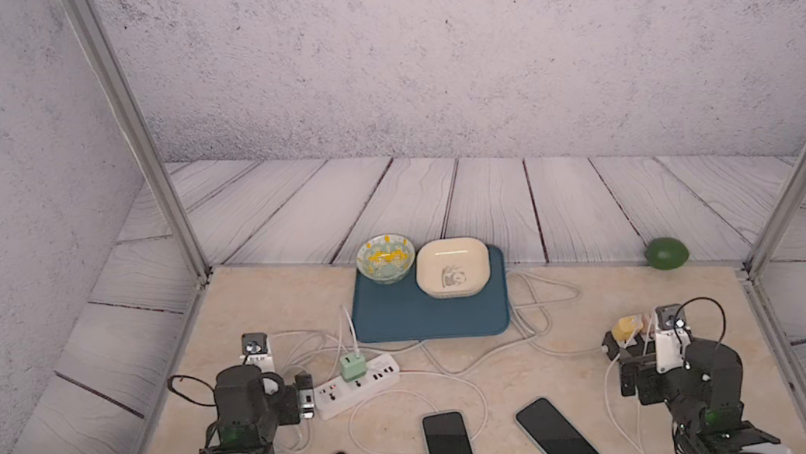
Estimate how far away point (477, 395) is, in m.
1.03
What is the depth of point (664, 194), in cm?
114.4
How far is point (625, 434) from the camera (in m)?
0.97
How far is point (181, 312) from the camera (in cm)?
121.6
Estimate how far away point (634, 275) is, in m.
1.23
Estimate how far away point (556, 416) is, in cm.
99.6
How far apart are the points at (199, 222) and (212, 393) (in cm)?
58.4
